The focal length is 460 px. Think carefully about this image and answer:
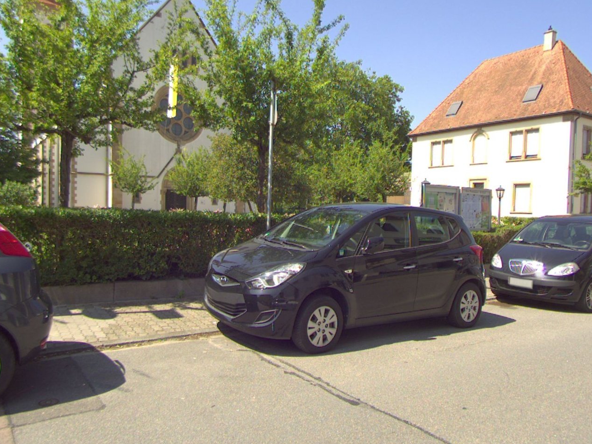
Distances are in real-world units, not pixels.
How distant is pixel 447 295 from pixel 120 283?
4.53m

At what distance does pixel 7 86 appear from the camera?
6338mm

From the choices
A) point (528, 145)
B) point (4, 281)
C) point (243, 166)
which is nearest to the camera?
point (4, 281)

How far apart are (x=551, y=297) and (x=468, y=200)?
4376 mm

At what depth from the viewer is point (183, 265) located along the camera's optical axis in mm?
7137

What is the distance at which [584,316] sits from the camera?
287 inches

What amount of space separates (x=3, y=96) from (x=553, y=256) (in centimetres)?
939

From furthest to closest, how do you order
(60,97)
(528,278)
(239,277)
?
1. (528,278)
2. (60,97)
3. (239,277)

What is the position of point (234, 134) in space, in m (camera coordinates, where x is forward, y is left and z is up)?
(8.24, 1.12, 1.52)

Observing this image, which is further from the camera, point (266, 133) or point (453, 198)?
point (453, 198)

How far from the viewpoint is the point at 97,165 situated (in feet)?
114

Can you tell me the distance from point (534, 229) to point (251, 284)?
7.64 m

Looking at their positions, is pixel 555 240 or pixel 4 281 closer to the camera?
pixel 4 281

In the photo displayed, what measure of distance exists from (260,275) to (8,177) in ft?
124

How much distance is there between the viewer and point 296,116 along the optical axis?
28.2 feet

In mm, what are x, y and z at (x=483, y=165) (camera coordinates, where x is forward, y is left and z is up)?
(34204, -13381, 3907)

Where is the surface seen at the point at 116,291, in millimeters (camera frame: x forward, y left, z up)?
(6471, 2620, -970)

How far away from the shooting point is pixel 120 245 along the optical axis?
6.73 meters

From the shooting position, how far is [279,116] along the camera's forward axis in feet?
29.8

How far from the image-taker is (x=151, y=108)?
717 cm

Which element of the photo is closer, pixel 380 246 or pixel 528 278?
pixel 380 246

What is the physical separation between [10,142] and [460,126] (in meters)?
34.5

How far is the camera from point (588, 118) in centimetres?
3175
